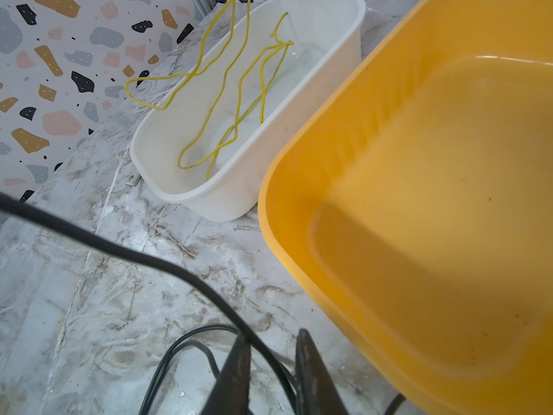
(1) Give me the depth of point column 370, row 171.
Solution: Roughly 200 mm.
(2) Depth-wise, point column 495, row 39 or point column 164, row 137: which comes first?
Solution: Point column 495, row 39.
(3) What distance is point column 344, row 288 from the camera at?
Solution: Roughly 170 mm.
(4) I need to know if point column 491, row 169 is closer than 70 mm to the camera.
Solution: No.
